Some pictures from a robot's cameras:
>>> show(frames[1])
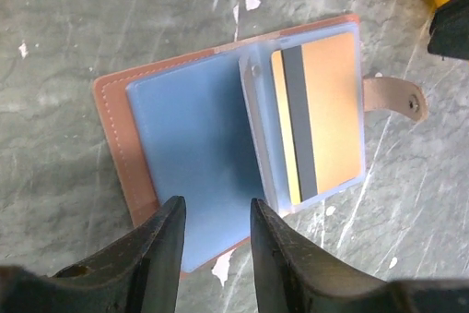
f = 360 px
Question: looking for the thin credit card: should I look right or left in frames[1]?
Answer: Right

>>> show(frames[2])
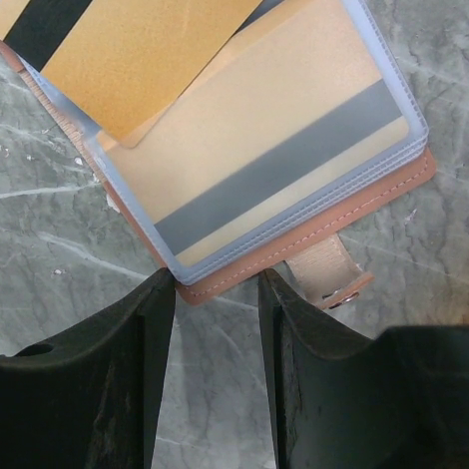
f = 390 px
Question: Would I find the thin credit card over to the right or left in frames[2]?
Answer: Left

